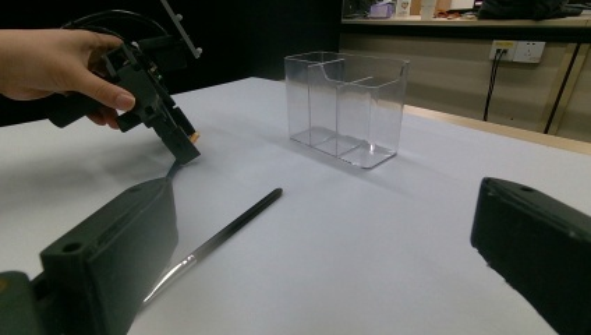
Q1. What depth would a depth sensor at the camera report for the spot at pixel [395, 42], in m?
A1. about 1.537 m

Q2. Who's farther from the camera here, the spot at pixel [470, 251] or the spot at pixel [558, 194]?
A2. the spot at pixel [558, 194]

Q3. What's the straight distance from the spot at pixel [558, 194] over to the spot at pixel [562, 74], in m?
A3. about 1.241 m

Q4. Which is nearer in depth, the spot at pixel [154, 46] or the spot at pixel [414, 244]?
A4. the spot at pixel [414, 244]

